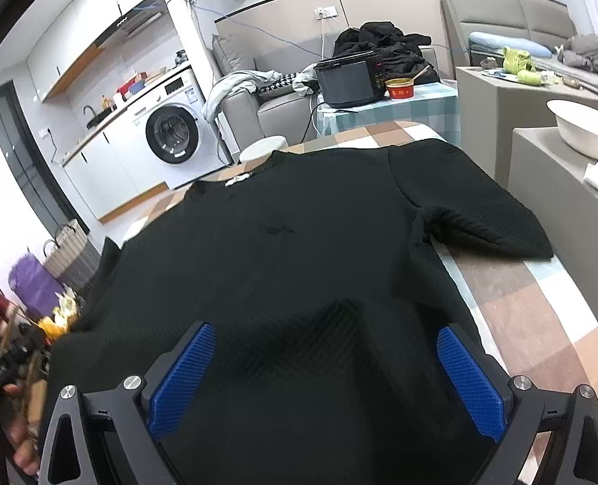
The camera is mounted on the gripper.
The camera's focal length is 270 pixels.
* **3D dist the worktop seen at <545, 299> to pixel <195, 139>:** 2233mm.
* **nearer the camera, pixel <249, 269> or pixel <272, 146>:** Pixel <249, 269>.
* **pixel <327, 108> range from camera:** 1108mm.
